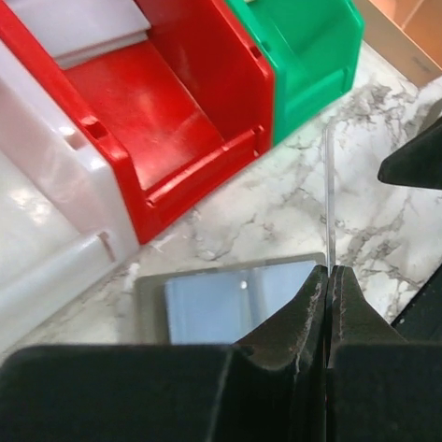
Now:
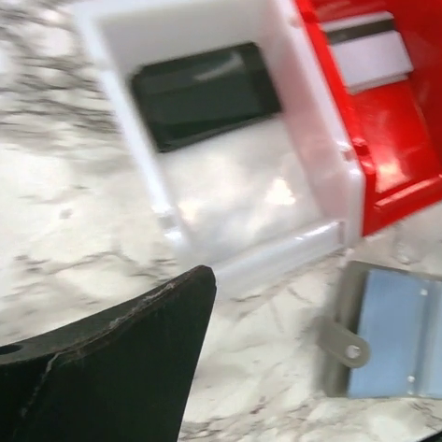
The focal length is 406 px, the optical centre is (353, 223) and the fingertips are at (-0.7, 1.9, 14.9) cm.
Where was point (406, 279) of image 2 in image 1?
[218, 277]
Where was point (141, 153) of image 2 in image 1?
out of view
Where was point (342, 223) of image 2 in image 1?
[104, 235]
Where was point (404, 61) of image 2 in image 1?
[135, 14]
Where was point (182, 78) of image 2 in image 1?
out of view
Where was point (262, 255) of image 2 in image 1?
out of view
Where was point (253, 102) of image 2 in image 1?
out of view
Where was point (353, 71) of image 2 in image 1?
[61, 32]
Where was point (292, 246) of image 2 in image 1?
[34, 286]
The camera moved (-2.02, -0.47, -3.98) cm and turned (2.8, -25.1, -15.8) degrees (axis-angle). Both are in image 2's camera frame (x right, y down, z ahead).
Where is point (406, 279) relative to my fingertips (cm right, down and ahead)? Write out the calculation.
In image 1: (218, 277)
Lens distortion: small, but there's too little parallax to triangulate reliably
Depth ≈ 33.1 cm
Right of the camera = (x - centre x) · depth / focal length = (406 - 353) · 33.1 / 406 = 4.3 cm
Down from the camera = (y - centre y) · depth / focal length = (279 - 223) · 33.1 / 406 = 4.6 cm
From the fingertips = (right, down, depth) - fingertips = (4.3, 4.6, 33.1) - (-0.7, 1.9, 14.9) = (5.0, 2.7, 18.2) cm
Would the fingertips close on that exact spot? no
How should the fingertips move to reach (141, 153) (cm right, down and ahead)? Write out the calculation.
In image 1: out of view, so can't triangulate
Depth ≈ 21.4 cm
Right of the camera = (x - centre x) · depth / focal length = (141 - 353) · 21.4 / 406 = -11.2 cm
Down from the camera = (y - centre y) · depth / focal length = (153 - 223) · 21.4 / 406 = -3.7 cm
From the fingertips = (right, down, depth) - fingertips = (-11.2, -3.7, 21.4) - (-0.7, 1.9, 14.9) = (-10.5, -5.6, 6.5) cm
Would the fingertips close on that exact spot? no
